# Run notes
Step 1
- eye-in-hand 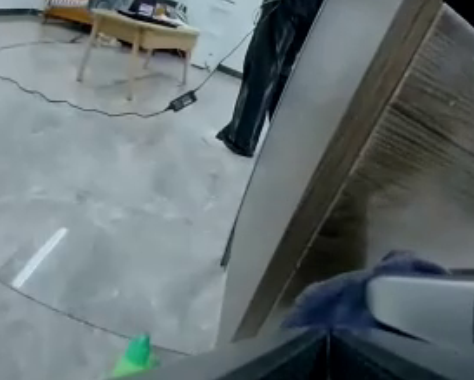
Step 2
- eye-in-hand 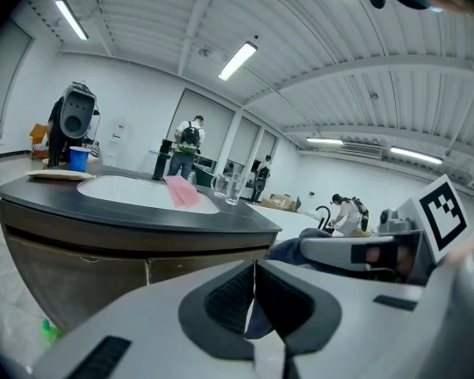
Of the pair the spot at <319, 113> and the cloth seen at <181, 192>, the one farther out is the spot at <319, 113>.
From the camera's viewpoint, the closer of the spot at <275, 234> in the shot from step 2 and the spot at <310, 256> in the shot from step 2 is the spot at <310, 256> in the shot from step 2.
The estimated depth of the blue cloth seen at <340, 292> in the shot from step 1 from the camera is 5.2 in.
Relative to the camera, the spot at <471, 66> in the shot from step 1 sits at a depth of 3.9 in.
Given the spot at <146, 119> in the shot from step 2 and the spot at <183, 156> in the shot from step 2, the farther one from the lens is the spot at <146, 119> in the shot from step 2.
